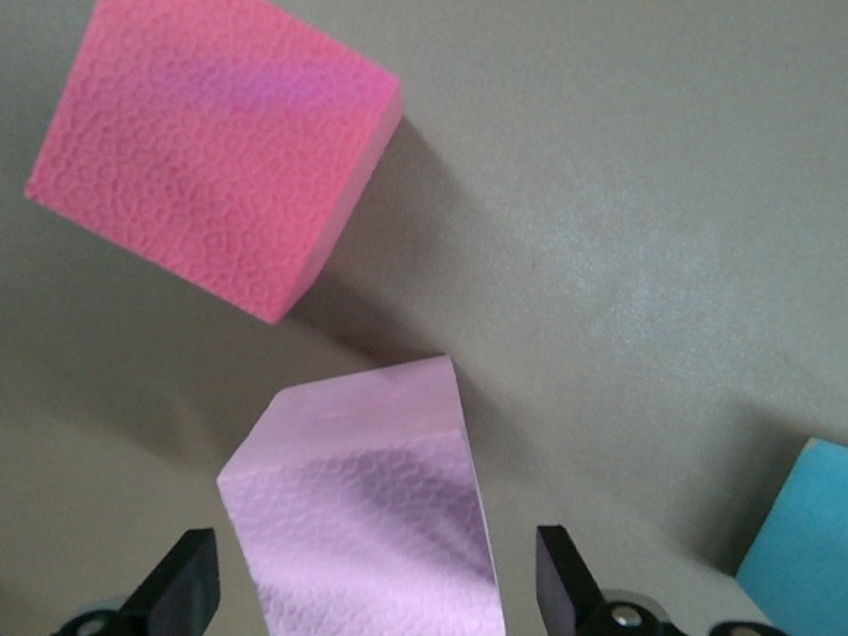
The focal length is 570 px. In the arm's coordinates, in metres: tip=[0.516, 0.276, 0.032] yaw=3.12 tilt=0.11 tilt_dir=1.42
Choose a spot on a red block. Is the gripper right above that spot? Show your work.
Red block: at (215, 132)
Spot straight below the gripper: (378, 537)
Offset right in the image ≈ -0.027 m
Offset up in the image ≈ 0.108 m
Image right, in the arm's axes = (cos(yaw), sin(yaw)) = (cos(3.12), sin(3.12)) = (-1.000, 0.022)
Image up, in the arm's axes = (-sin(yaw), cos(yaw)) = (-0.022, -1.000)
Move = offset right · image right + offset up · image up = -0.027 · (-1.000, 0.022) + 0.108 · (-0.022, -1.000) = (0.025, -0.109) m
Goal = tip + move = (0.516, 0.276) + (0.025, -0.109) = (0.541, 0.167) m
Length of the move = √(0.025² + (-0.109)²) = 0.112 m
Lined up (within 0.02 m)? 0.112 ≥ 0.02, so no
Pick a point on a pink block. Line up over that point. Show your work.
Pink block: at (369, 543)
Spot straight below the gripper: (378, 537)
Offset right in the image ≈ 0.001 m
Offset up in the image ≈ 0.017 m
Image right, in the arm's axes = (cos(yaw), sin(yaw)) = (cos(3.12), sin(3.12)) = (-1.000, 0.022)
Image up, in the arm's axes = (-sin(yaw), cos(yaw)) = (-0.022, -1.000)
Move = offset right · image right + offset up · image up = 0.001 · (-1.000, 0.022) + 0.017 · (-0.022, -1.000) = (-0.001, -0.017) m
Goal = tip + move = (0.516, 0.276) + (-0.001, -0.017) = (0.515, 0.259) m
Length of the move = √((-0.001)² + (-0.017)²) = 0.017 m
Lined up before the move (within 0.02 m)? 0.017 < 0.02, so yes
